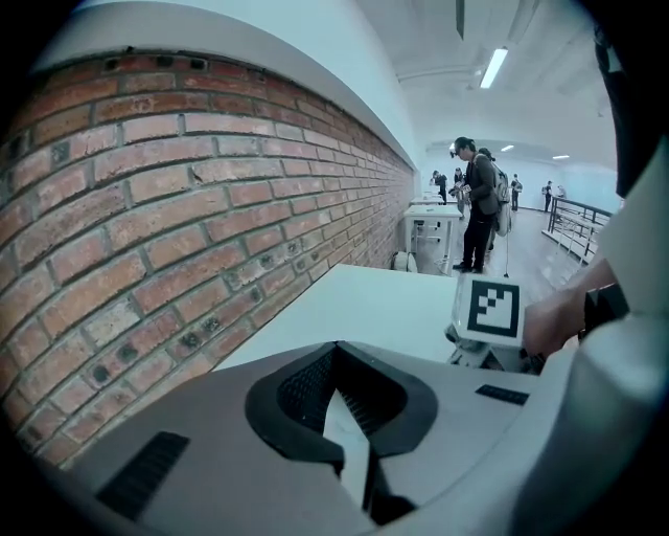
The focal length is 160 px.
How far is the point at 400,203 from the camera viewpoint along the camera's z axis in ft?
6.195

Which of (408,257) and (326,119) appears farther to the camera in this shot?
(408,257)

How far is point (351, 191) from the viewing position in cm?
74.5

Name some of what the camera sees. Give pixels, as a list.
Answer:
- brick wall (156, 229)

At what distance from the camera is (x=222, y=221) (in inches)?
11.20

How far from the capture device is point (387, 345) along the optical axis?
305mm

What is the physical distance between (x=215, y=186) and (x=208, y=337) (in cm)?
31.6

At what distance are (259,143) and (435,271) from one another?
2.234 m

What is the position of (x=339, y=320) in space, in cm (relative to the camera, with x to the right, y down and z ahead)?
(1.6, 13.8, 38.9)

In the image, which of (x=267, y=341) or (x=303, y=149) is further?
(x=303, y=149)

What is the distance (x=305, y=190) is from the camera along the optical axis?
1.587 ft

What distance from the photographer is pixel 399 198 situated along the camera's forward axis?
182.5 centimetres

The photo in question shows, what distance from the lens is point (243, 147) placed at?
0.949ft

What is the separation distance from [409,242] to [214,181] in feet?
6.243

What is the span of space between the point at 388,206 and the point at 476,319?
144.8 centimetres

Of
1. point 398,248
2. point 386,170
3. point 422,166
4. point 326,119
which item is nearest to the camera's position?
point 326,119

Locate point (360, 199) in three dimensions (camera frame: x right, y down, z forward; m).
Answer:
(0.152, -0.376, 0.836)

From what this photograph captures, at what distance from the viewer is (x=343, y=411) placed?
19.9 cm
